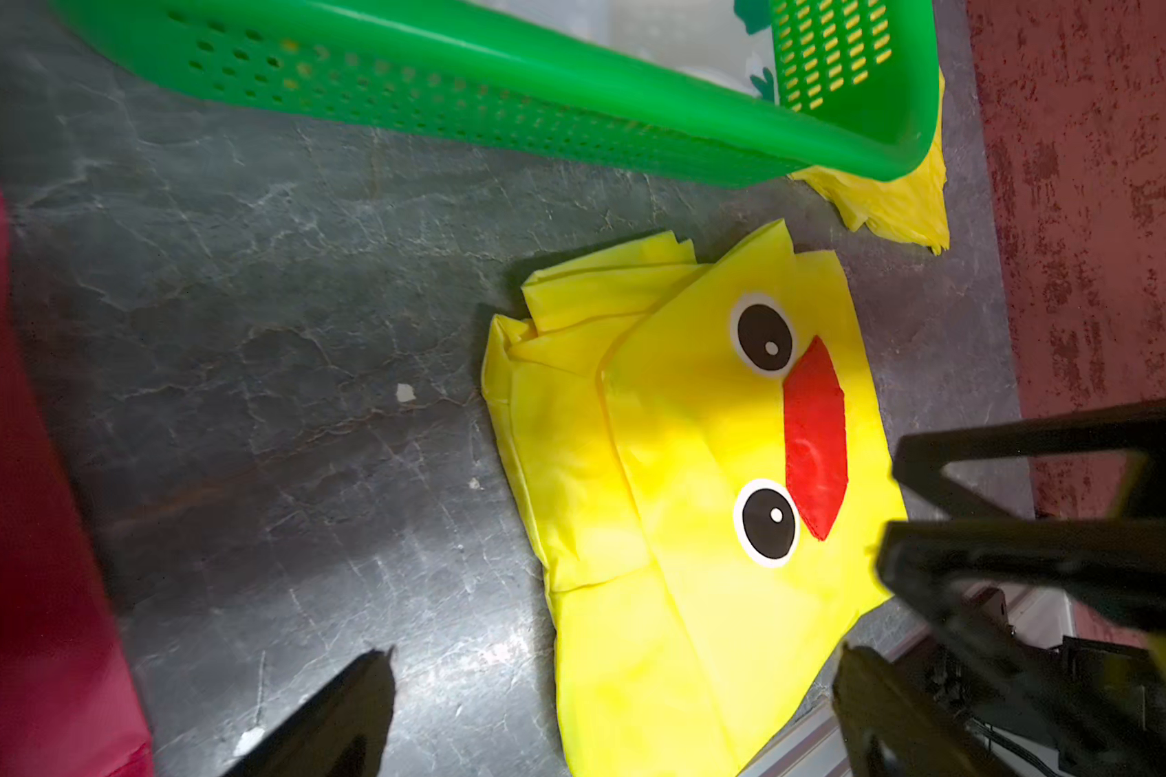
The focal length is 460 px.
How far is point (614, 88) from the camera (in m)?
0.12
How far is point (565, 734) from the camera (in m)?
0.20
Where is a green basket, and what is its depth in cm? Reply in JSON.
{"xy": [429, 67], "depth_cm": 10.4}
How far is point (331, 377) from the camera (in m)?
0.17
